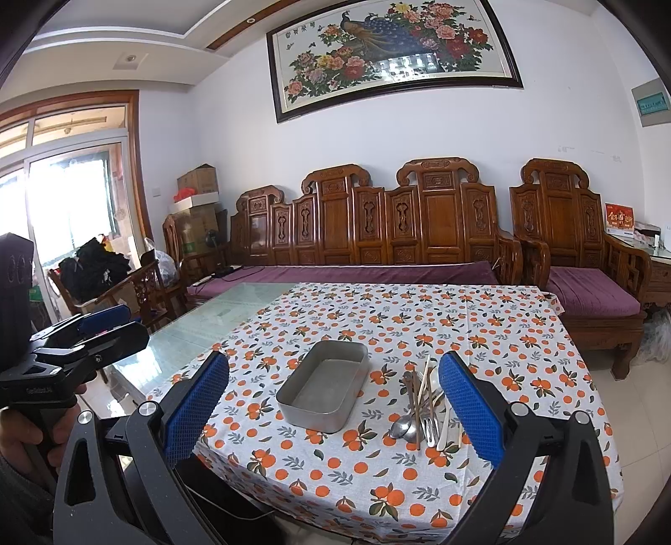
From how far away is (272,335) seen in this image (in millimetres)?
741

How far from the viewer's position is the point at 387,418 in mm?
400

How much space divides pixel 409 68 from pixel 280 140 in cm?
113.6

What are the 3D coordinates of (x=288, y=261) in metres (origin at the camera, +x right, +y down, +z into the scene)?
(-0.355, -0.167, 1.972)

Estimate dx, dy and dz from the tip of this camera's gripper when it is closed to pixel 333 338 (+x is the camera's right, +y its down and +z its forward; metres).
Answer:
(-0.004, 0.112, 0.553)

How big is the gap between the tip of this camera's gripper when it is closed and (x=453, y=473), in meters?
0.32

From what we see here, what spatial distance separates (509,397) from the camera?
363mm

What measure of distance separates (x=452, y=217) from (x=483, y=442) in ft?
5.12

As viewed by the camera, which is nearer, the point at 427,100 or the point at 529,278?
the point at 529,278

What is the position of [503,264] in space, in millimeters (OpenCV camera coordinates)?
(817, -90, 1054)

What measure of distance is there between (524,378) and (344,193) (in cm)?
155.7

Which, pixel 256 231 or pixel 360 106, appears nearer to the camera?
pixel 360 106

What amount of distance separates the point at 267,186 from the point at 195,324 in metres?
1.43

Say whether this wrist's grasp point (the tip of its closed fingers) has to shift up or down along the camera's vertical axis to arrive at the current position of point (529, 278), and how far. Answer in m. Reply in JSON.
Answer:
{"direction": "up", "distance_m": 0.055}

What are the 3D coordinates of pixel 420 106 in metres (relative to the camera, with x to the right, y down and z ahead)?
(0.552, -1.135, 1.314)

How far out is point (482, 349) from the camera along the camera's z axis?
0.52 metres

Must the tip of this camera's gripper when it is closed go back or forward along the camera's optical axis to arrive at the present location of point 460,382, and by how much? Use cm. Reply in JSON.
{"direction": "back", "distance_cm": 3.6}

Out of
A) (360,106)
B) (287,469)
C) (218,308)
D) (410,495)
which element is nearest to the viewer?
(410,495)

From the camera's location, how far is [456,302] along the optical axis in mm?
755

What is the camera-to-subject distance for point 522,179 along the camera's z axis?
1.17 meters

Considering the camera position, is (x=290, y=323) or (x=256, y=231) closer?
(x=290, y=323)

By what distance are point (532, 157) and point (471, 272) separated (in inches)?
34.91

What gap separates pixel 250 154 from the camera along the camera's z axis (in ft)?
6.45

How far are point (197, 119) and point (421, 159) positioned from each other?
2.33 meters

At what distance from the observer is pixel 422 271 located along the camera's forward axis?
54.46 inches

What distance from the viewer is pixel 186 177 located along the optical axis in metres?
2.06

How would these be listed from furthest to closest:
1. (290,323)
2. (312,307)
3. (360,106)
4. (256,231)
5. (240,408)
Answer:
(256,231) > (360,106) > (312,307) > (290,323) > (240,408)
